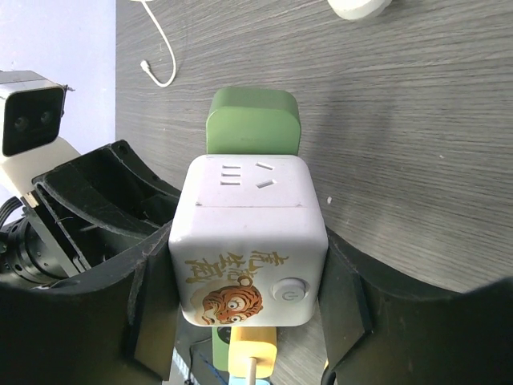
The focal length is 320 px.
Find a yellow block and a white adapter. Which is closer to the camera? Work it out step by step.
Yellow block: at (255, 342), depth ≈ 17.7 cm
White adapter: at (248, 238), depth ≈ 10.4 cm
Comparison: 10.4 < 17.7
Closer to the camera: white adapter
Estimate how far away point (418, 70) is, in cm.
17.7
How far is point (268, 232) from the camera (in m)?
0.105
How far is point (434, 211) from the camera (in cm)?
17.5
